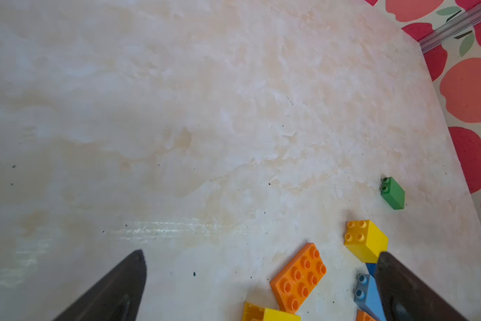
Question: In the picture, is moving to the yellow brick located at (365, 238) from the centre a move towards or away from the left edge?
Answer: Away from

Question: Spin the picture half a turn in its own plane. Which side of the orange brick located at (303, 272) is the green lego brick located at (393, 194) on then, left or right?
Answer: Left

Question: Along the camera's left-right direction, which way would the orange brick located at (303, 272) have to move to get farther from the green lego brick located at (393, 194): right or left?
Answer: Left

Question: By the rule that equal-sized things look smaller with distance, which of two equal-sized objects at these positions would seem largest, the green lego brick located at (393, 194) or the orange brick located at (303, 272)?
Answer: The orange brick

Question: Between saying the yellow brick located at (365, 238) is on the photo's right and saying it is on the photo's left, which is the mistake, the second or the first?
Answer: The second

